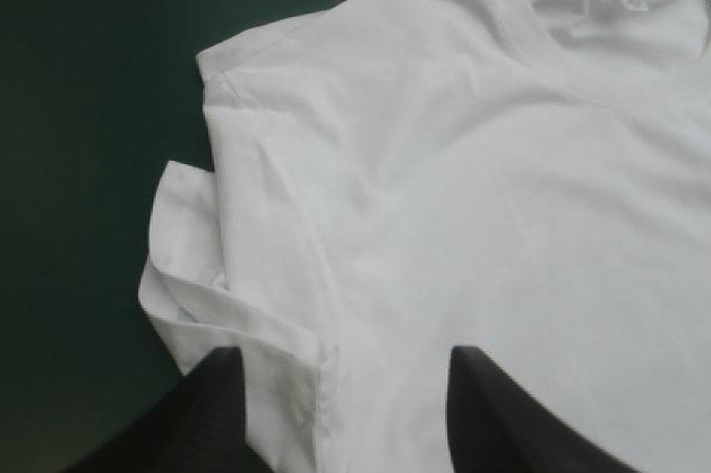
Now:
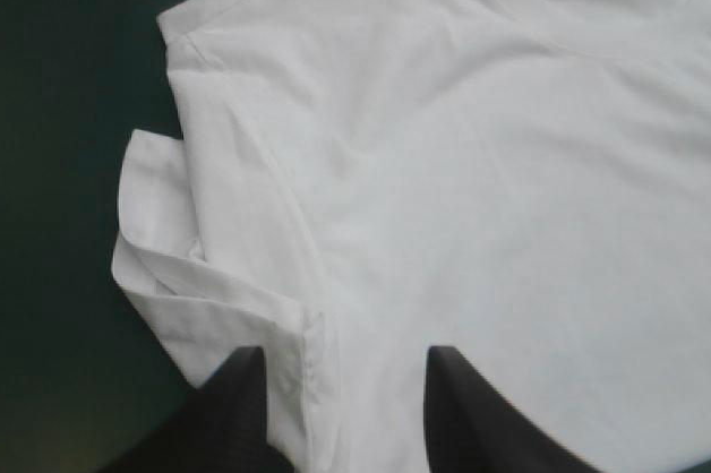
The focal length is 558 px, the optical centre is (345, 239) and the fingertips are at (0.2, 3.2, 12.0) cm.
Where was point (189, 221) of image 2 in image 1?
[214, 250]
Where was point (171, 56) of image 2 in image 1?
[208, 92]
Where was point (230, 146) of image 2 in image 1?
[258, 180]
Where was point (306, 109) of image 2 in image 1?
[331, 147]
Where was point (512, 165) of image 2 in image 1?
[525, 209]
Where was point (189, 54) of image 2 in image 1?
[225, 92]
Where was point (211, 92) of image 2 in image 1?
[243, 128]
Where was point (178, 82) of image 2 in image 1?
[213, 117]
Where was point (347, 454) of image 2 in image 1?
out of view
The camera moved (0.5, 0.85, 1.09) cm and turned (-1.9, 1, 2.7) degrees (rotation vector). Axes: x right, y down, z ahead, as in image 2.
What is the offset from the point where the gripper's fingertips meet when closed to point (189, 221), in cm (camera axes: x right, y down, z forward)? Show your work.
Same point in image 1: (214, 250)
Lens distortion: small
With the camera's turn undone = (214, 250) rotated by (1.9, -1, -2.7) degrees = (204, 238)
Disparity in y = 238 - 221 = 17 px
Pixels from centre = 238 - 239 = -1 px
Depth = (focal length * move down - pixels from centre * move ahead) / disparity = (558 * 0.85 - (-1) * 1.09) / 17 = (474.3 - (-1.09)) / 17 = 475.39 / 17 = 28.0 cm
Right of the camera = (x - centre x) * depth / focal length = (189 - 345) * 28.0 / 558 = -7.8 cm
Down from the camera = (y - centre y) * depth / focal length = (221 - 239) * 28.0 / 558 = -0.9 cm
From the fingertips = (right, down, depth) - fingertips = (-7.8, -0.9, 28.0) - (0.2, 3.2, 12.0) = (-8.0, -4.1, 16.0) cm
If I closed now, would that point be between the fingertips? no
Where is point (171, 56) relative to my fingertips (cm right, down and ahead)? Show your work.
Same point in image 1: (208, 92)
Lens distortion: small
With the camera's turn undone = (208, 92) rotated by (1.9, -1, -2.7) degrees = (189, 78)
Disparity in y = 78 - 56 = 22 px
Pixels from centre = 78 - 239 = -161 px
Depth = (focal length * move down - pixels from centre * move ahead) / disparity = (558 * 0.85 - (-161) * 1.09) / 22 = (474.3 - (-175.49)) / 22 = 649.79 / 22 = 29.5 cm
Right of the camera = (x - centre x) * depth / focal length = (171 - 345) * 29.5 / 558 = -9.2 cm
Down from the camera = (y - centre y) * depth / focal length = (56 - 239) * 29.5 / 558 = -9.7 cm
From the fingertips = (right, down, depth) - fingertips = (-9.2, -9.7, 29.5) - (0.2, 3.2, 12.0) = (-9.4, -12.9, 17.5) cm
If I closed now, would that point be between the fingertips? no
